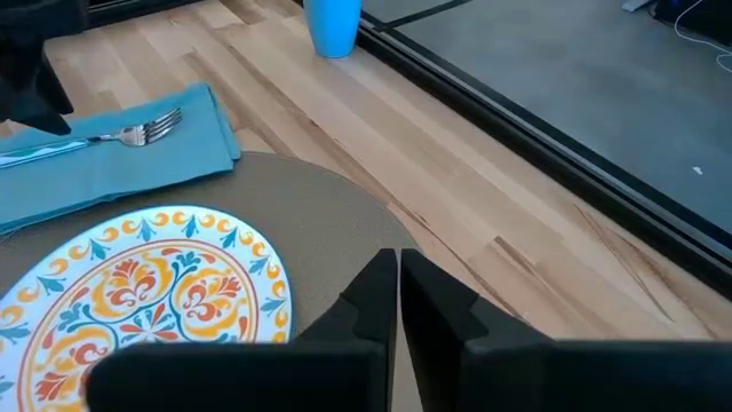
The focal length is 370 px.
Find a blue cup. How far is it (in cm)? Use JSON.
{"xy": [328, 29], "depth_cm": 46.2}
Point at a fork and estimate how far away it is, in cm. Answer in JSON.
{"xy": [135, 136], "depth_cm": 37.2}
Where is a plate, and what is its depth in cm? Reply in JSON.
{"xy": [168, 276], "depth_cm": 28.0}
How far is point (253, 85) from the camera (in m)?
0.45
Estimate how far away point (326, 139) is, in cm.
39.6
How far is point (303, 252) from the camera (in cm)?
30.8
